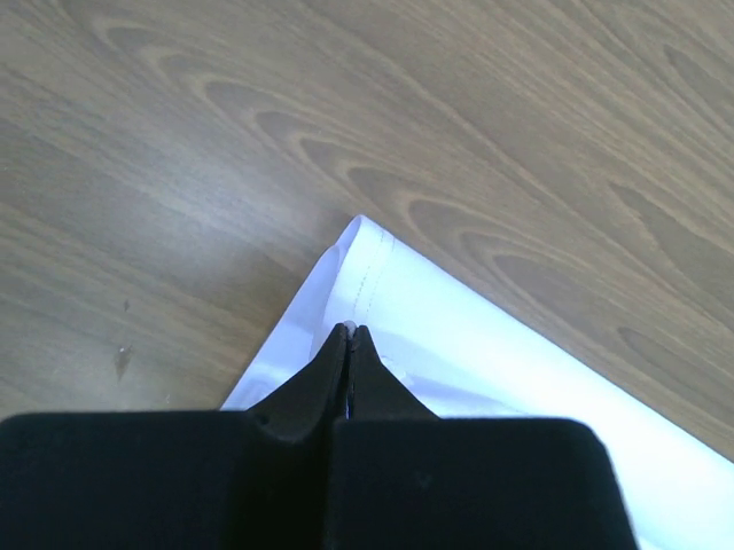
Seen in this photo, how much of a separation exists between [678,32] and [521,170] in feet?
0.47

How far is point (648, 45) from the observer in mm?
270

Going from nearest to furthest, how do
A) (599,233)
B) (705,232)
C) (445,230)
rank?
(445,230)
(599,233)
(705,232)

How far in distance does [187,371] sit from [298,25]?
0.17m

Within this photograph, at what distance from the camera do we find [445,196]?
239 mm

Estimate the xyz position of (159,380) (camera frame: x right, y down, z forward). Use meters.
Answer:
(-0.097, 0.046, 0.206)

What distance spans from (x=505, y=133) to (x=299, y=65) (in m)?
0.12

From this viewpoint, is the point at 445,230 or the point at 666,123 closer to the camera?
the point at 445,230

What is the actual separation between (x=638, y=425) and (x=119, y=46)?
34.2 centimetres

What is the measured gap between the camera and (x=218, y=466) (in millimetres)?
32

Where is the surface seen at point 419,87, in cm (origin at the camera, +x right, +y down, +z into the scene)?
(2.6, -10.1, 23.3)

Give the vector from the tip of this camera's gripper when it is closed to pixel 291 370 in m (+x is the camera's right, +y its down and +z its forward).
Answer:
(-0.032, 0.025, 0.070)

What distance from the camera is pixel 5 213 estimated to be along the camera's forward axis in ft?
0.62

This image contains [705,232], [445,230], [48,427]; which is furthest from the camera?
[705,232]

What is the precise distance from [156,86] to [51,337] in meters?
0.12

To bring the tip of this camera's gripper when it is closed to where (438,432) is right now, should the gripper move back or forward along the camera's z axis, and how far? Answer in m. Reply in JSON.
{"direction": "back", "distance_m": 0.117}

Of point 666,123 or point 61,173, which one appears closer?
point 61,173

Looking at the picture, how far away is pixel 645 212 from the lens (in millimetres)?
273

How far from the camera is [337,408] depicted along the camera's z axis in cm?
8.2

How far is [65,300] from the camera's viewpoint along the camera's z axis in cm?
19.5

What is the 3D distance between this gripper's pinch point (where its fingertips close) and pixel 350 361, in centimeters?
3.8

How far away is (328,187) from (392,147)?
40 mm

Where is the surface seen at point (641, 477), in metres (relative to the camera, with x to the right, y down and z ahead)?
(0.165, 0.120, 0.270)

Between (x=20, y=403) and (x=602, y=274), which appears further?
(x=602, y=274)

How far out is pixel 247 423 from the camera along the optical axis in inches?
1.54

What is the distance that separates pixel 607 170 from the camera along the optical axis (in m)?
0.27

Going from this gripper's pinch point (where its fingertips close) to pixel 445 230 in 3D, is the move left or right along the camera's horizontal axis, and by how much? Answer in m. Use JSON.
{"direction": "right", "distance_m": 0.047}
